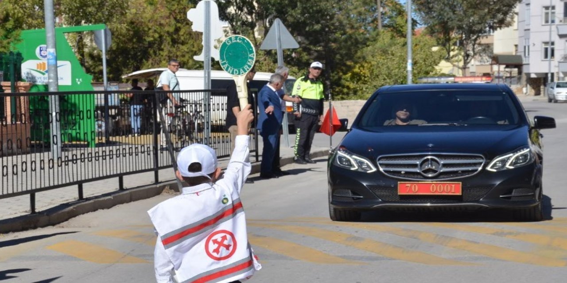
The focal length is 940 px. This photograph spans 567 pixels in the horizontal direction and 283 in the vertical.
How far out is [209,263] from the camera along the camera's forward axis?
4211mm

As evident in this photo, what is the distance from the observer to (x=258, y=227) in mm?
9414

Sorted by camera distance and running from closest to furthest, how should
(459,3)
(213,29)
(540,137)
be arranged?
(540,137), (213,29), (459,3)

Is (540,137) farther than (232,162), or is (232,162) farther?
(540,137)

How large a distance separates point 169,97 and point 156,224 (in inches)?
368

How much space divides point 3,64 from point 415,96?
11.1 meters

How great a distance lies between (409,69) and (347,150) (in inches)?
1127

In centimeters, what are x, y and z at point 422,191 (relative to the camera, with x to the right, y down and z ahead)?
(131, 47, 885)

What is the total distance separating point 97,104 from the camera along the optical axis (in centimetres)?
1162

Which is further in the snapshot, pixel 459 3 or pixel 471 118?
pixel 459 3

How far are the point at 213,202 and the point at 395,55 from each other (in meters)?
39.4

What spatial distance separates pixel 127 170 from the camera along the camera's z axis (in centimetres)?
1230

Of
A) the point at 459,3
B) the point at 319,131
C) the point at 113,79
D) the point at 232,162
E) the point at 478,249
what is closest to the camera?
the point at 232,162

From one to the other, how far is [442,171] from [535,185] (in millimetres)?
915

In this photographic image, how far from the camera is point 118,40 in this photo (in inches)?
1833

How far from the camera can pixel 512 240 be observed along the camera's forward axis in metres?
8.29

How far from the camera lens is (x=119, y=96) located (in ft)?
39.5

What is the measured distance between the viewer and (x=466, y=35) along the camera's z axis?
2709 inches

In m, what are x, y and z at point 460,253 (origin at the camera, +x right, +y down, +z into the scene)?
(1.44, 0.92, 7.69)

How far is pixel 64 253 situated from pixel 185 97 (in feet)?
19.6

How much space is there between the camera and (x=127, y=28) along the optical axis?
150ft

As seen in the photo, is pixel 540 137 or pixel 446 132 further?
pixel 540 137

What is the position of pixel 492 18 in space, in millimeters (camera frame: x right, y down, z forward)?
(14013, -8230, 63188)
